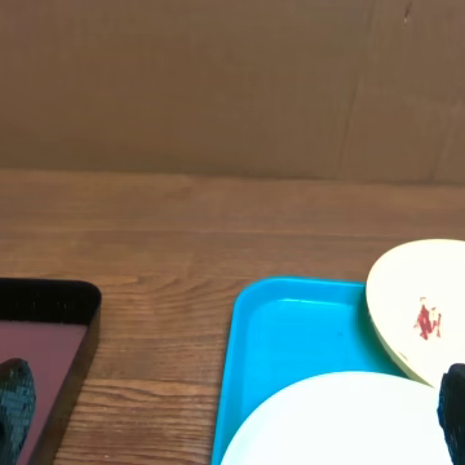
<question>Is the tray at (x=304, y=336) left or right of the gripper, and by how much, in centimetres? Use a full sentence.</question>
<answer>To line the gripper up with the tray at (x=304, y=336), it needs to move 5.3 centimeters right.</answer>
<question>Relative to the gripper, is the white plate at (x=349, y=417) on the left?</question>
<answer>no</answer>
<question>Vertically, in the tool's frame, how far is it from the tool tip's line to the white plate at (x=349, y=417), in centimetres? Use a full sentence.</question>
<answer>To line the gripper up with the white plate at (x=349, y=417) in its own frame, it must move 14.7 centimeters down.</answer>
